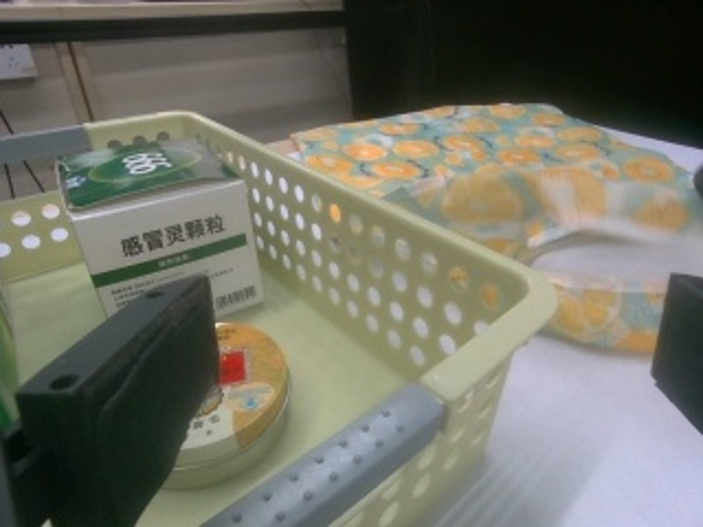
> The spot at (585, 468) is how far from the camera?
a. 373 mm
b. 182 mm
b
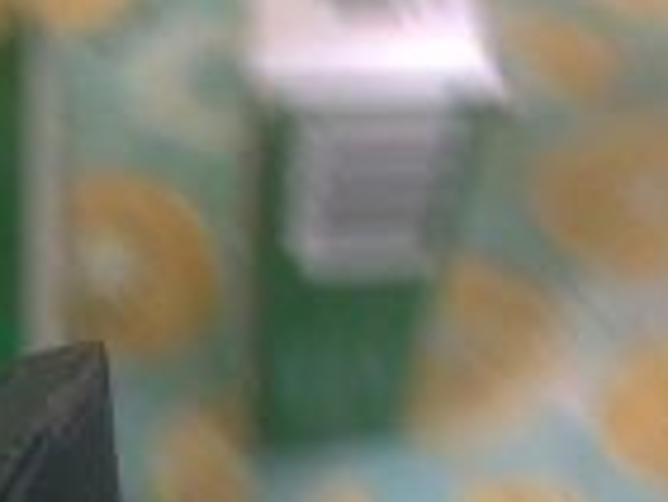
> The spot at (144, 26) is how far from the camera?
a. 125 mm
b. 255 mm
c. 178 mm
b
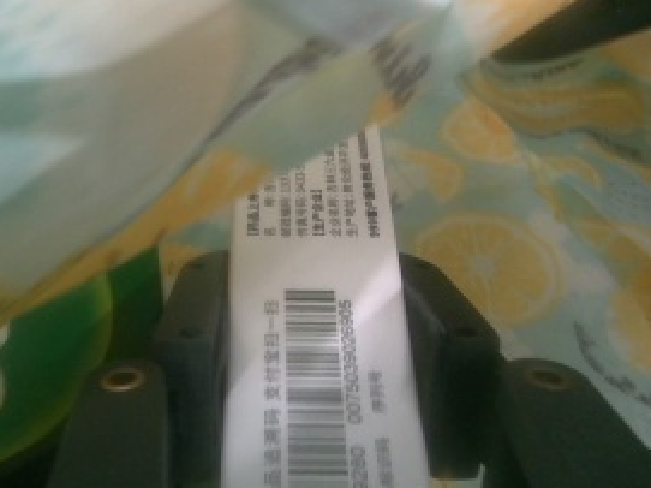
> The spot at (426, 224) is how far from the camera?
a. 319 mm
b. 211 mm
b
